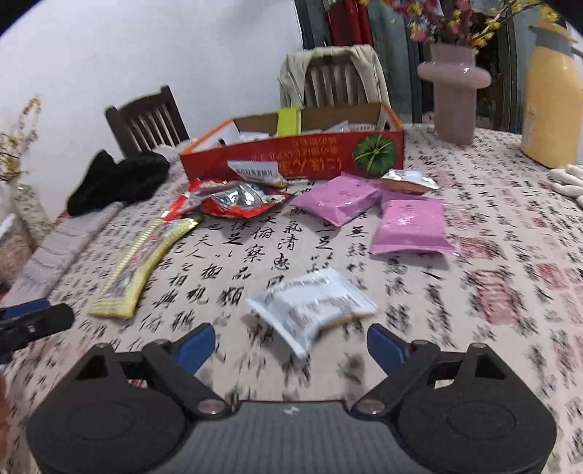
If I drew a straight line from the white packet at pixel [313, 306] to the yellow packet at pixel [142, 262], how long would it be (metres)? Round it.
0.19 metres
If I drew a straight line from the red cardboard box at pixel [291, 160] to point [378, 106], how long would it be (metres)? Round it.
0.26 metres
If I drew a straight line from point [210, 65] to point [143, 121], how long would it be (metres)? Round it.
0.82 metres
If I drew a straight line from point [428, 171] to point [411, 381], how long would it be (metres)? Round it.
0.35 metres
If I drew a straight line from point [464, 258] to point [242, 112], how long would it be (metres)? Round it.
1.81 metres
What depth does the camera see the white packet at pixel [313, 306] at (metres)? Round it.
0.17 metres
